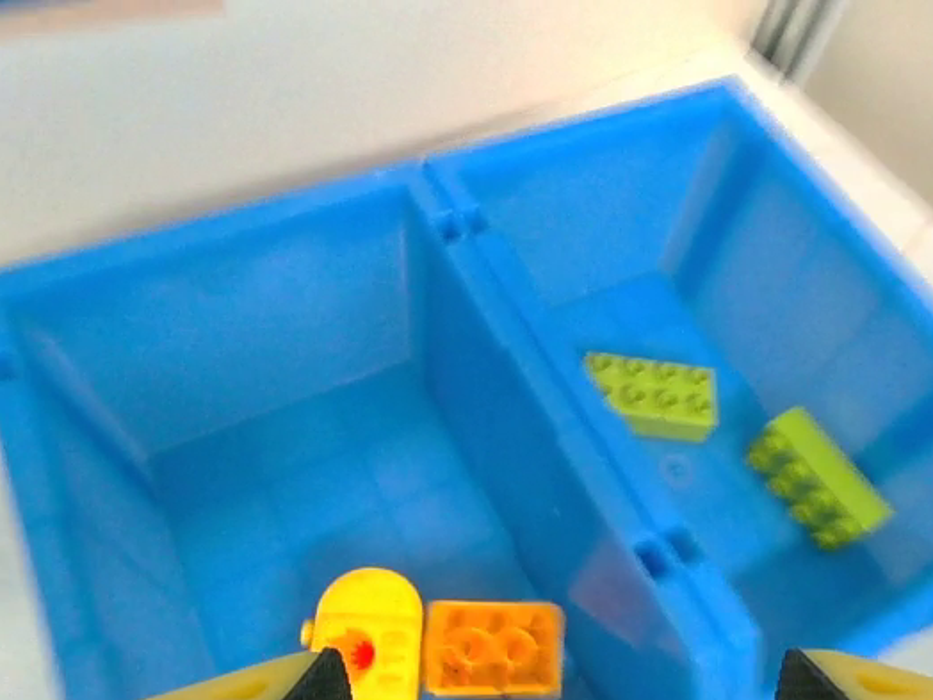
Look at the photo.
I'm about to grab the orange-yellow lego @ (485, 649). How wide is it, in centimeters? No need to be exact.
Answer:
Approximately 3 cm.
how long is the thing, the orange-yellow lego @ (485, 649)
(Unit: centimeters) No need to be exact.
Answer:
Approximately 5 cm.
